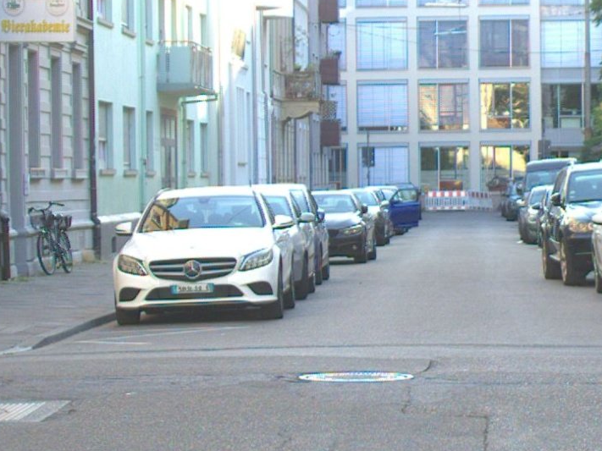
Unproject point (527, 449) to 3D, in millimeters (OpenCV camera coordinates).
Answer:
(1177, 1155, 15039)

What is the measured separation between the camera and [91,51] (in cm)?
4895

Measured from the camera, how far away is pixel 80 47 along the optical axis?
47.4 m

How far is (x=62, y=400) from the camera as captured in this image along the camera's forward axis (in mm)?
18491

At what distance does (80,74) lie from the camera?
4783cm

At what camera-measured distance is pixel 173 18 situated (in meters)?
61.9

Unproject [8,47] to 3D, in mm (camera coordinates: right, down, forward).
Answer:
(-4075, -2467, 40535)

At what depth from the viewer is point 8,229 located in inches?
1565

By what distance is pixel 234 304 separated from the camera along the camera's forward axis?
30983 mm

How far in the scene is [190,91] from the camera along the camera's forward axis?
63985 millimetres

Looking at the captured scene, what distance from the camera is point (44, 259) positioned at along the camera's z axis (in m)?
43.2

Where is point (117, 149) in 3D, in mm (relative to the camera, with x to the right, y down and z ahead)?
(-3273, -1340, 51641)
